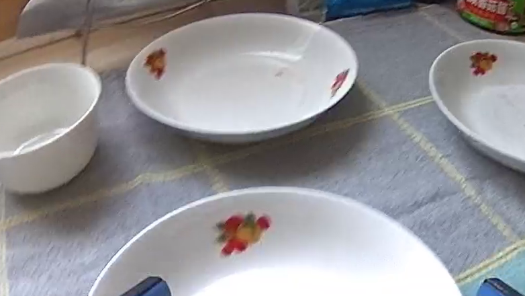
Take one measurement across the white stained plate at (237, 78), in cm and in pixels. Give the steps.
True span ≈ 17.8 cm
Edge pixels: (127, 94), (356, 61)
Apparent span = √((356 - 127)² + (94 - 61)²) = 231 px
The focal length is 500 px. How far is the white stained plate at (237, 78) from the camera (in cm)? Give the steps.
Depth = focal length · true span / apparent span = 500 · 17.8 / 231 = 38.5 cm
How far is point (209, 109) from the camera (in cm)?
38.3
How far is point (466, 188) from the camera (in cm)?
33.0
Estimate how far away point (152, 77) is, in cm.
38.8
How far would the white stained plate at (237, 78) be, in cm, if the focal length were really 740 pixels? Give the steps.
Depth = focal length · true span / apparent span = 740 · 17.8 / 231 = 57.0 cm
